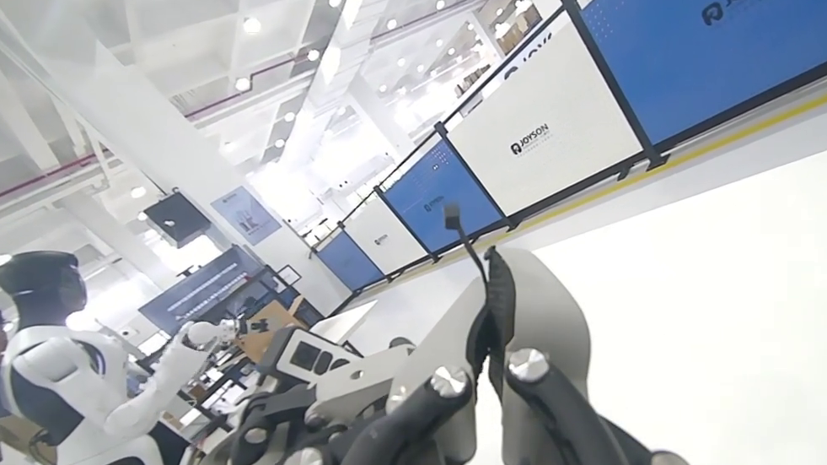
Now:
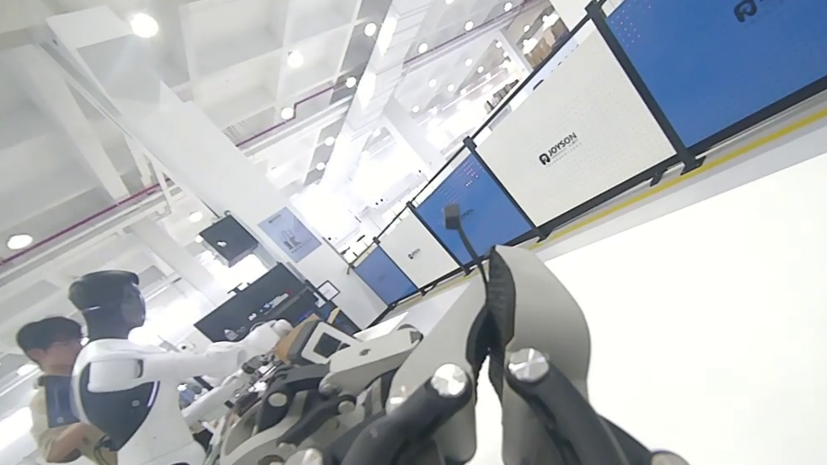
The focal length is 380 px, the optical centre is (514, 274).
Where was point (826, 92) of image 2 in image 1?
[783, 98]
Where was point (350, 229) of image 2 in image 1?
[312, 212]
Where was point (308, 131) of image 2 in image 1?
[265, 105]
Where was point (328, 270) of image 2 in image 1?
[288, 254]
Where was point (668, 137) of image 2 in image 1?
[635, 133]
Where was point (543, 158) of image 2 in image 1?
[515, 147]
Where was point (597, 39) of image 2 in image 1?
[571, 31]
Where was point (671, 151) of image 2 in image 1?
[638, 147]
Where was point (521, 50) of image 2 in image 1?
[493, 34]
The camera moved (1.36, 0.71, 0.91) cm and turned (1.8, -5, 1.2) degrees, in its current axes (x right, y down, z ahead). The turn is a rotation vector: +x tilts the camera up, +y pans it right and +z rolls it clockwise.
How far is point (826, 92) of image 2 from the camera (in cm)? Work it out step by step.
Match in image 1: (783, 98)
Lens distortion: small
Corrected for the turn = (783, 98) rotated by (-1.8, 5, -1.2) degrees = (828, 95)
Disparity in y = 95 - 92 = 3 px, too small to triangulate
Estimated depth ~ 183.8 cm
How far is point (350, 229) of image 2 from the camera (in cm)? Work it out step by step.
Match in image 1: (312, 212)
Lens distortion: small
Corrected for the turn = (312, 212) rotated by (-1.8, 5, -1.2) degrees = (352, 230)
Disparity in x = 352 - 350 = 2 px, too small to triangulate
Estimated depth ~ 562.2 cm
